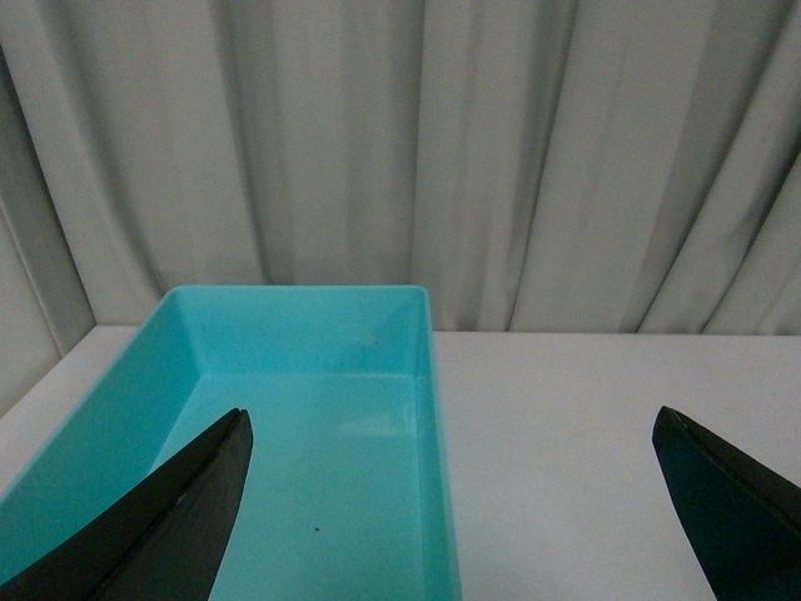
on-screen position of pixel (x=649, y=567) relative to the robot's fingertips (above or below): Below.
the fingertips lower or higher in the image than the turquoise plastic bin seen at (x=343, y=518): Higher.
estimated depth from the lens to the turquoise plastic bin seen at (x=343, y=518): 0.367 m.
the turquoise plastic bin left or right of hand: Left.
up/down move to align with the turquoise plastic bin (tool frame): 0.249 m down.
